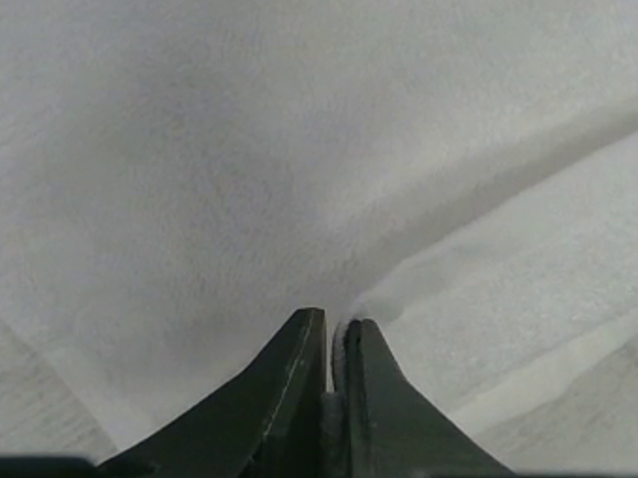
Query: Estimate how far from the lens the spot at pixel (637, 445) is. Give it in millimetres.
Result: Somewhere near 238 mm.
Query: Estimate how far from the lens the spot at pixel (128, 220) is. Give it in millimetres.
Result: Somewhere near 159 mm.
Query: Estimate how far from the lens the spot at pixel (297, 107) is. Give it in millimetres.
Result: Somewhere near 158 mm.
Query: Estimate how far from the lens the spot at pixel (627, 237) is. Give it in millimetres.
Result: Somewhere near 193 mm.
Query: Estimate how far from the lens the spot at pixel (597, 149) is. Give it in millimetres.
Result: Somewhere near 182 mm.
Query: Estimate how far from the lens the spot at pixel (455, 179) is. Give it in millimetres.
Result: Somewhere near 175 mm.
